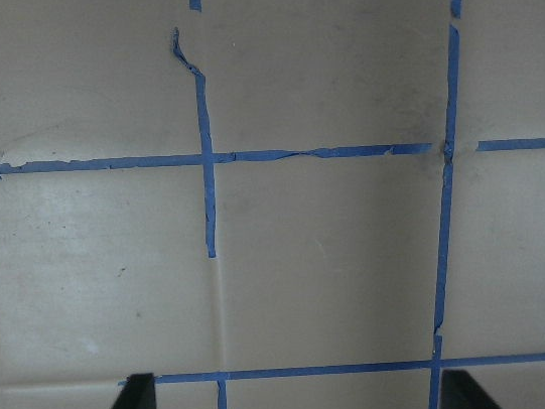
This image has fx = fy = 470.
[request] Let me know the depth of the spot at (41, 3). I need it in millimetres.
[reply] Roughly 414 mm from the viewpoint.
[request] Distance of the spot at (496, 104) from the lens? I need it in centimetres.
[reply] Estimated at 46 cm.
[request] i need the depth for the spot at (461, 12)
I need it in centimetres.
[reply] 44 cm.
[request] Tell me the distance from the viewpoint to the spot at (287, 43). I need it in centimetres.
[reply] The spot at (287, 43) sits about 43 cm away.
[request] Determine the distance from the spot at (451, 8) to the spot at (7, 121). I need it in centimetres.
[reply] Estimated: 43 cm.
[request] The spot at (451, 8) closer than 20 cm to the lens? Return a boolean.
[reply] false
